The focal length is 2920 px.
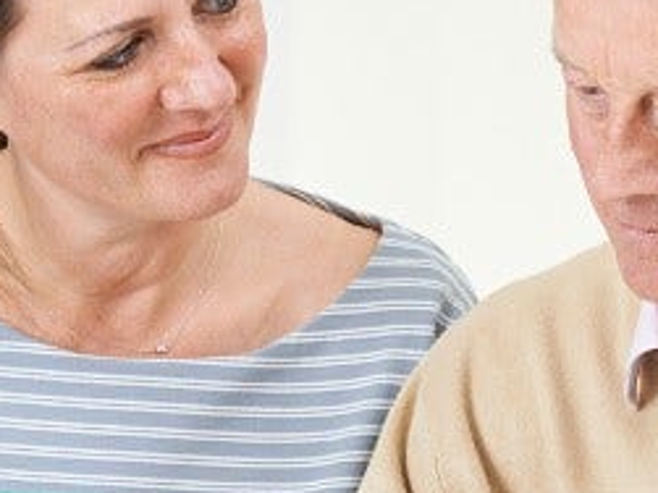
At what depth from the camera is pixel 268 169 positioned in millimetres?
4299

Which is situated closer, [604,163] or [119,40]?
[604,163]

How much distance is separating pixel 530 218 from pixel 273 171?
20.0 inches

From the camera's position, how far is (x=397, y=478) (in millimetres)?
2051

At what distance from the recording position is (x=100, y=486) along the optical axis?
7.30 ft

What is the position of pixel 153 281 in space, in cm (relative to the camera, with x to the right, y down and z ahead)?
(-14, 3, 231)

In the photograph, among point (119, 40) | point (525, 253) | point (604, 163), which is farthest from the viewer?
point (525, 253)

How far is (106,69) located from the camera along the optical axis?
7.02 feet

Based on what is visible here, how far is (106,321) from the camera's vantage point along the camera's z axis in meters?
2.31

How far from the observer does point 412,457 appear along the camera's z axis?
2033mm

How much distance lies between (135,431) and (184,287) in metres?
0.14

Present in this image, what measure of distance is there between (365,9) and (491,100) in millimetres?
286

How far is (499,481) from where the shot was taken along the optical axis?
77.5 inches

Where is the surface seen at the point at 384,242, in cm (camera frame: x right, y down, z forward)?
(4, 0, 231)

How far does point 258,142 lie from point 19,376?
6.77 feet

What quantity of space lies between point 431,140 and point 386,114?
0.36 ft

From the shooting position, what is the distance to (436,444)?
6.59ft

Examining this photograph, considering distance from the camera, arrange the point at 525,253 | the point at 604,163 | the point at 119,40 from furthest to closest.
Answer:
the point at 525,253
the point at 119,40
the point at 604,163

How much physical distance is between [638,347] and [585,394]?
0.08 meters

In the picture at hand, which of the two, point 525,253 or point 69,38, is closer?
point 69,38

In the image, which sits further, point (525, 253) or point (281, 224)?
point (525, 253)

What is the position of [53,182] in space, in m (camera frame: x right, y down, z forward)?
(-0.21, -0.05, 2.26)

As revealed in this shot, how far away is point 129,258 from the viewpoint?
2288mm
